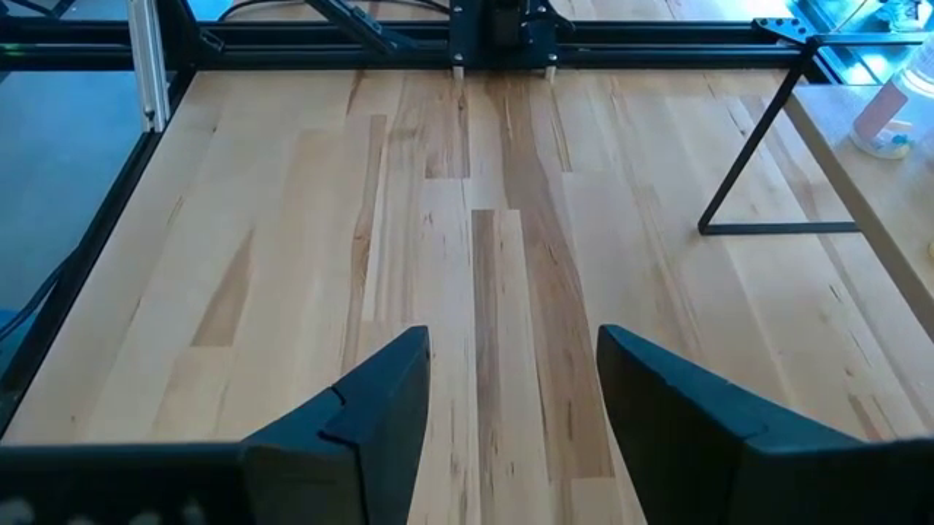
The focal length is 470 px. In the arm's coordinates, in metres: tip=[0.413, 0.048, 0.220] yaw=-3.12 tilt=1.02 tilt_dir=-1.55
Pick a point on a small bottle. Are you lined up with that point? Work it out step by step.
Small bottle: at (893, 124)
Where the gripper would land, going straight down: (491, 520)
Error right in the image ≈ 0.217 m
Error up in the image ≈ 0.166 m
Image right, in the arm's axes = (cos(yaw), sin(yaw)) = (cos(-3.12), sin(-3.12)) = (-1.000, -0.022)
Image up, in the arm's axes = (-sin(yaw), cos(yaw)) = (0.022, -1.000)
Move = error right × image right + error up × image up = 0.217 × (-1.000, -0.022) + 0.166 × (0.022, -1.000) = (-0.213, -0.171) m
Target = tip + move = (0.413, 0.048) + (-0.213, -0.171) = (0.200, -0.123) m
Length of the move = √((-0.213)² + (-0.171)²) = 0.273 m
Lined up (within 0.02 m)? 0.273 ≥ 0.02, so no
